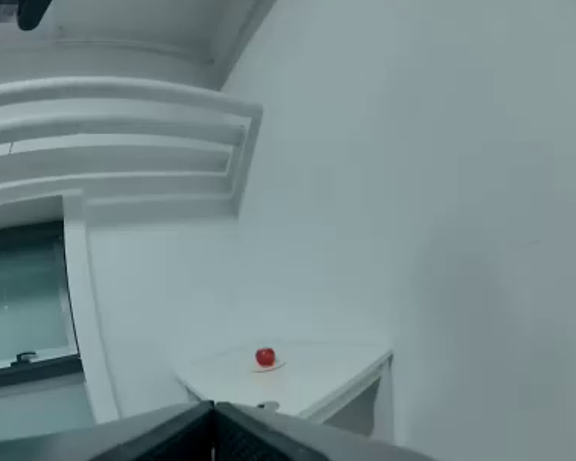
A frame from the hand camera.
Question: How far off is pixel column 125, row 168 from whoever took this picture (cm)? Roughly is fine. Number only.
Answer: 116

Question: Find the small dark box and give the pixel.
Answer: Not in this picture

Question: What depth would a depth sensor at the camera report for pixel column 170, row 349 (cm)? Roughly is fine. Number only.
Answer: 95

